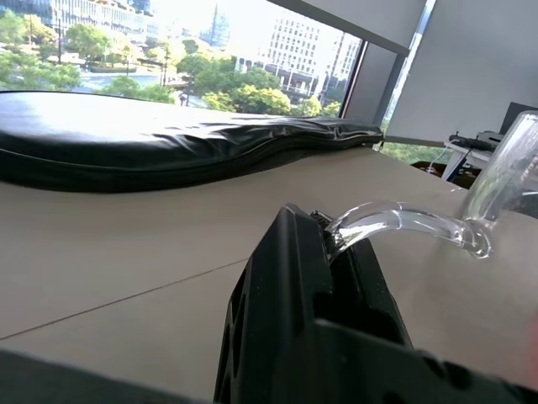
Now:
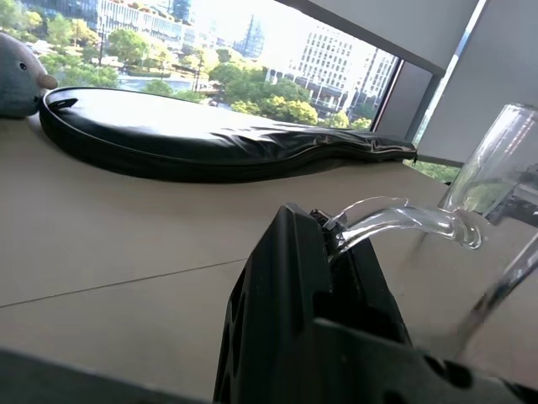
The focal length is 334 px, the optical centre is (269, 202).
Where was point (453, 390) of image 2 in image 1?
on the gripper
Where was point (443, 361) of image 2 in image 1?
on the gripper
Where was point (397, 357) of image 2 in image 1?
on the gripper
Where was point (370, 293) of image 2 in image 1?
on the gripper
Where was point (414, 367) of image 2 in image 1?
on the gripper
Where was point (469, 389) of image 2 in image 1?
on the gripper
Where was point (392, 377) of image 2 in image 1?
on the gripper
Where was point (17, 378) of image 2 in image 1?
on the gripper
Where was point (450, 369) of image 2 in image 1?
on the gripper
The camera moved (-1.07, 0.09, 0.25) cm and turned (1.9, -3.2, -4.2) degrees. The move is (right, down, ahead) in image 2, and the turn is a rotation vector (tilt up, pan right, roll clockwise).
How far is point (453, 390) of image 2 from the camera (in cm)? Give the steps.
In image 1: it moves with the camera, so can't triangulate
Depth: about 4.8 cm
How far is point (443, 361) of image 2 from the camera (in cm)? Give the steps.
In image 1: it moves with the camera, so can't triangulate
Depth: about 5.1 cm
